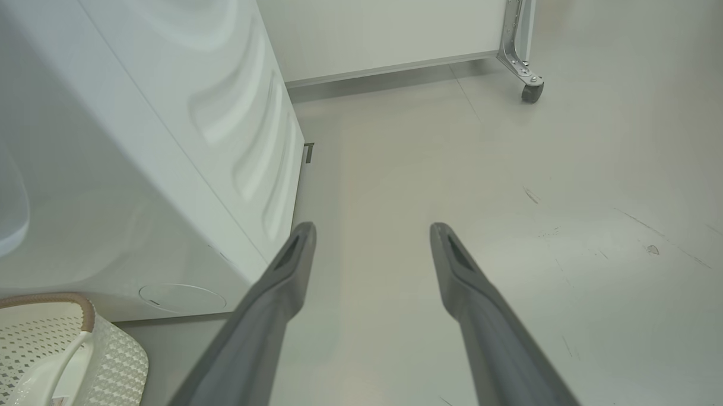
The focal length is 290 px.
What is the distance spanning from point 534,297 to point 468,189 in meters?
0.254

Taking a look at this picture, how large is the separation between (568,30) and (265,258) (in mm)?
1377

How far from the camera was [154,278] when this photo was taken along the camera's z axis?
35.7cm

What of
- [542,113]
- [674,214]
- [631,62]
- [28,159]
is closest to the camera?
[28,159]

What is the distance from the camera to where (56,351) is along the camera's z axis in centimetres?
45.4

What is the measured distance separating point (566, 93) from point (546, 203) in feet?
1.490

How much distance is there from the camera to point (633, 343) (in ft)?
1.189

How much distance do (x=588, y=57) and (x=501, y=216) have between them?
0.793 metres

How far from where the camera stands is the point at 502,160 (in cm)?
66.2

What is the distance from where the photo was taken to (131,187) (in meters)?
0.248

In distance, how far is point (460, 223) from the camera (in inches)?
21.77

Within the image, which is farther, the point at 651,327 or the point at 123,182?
the point at 651,327

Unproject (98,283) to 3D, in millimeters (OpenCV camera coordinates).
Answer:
(-340, 103, 357)

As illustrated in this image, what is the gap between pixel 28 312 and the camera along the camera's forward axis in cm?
38.3

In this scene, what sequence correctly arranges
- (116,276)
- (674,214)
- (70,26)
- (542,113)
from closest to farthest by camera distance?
(70,26) → (116,276) → (674,214) → (542,113)

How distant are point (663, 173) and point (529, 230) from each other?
317 mm

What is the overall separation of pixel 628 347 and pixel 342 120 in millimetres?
813

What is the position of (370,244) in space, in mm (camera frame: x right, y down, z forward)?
(15, 79, 551)

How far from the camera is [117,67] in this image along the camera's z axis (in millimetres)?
224

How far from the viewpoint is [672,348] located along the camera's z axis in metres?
0.349

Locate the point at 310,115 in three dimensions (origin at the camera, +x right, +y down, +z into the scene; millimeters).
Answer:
(-169, -282, 964)
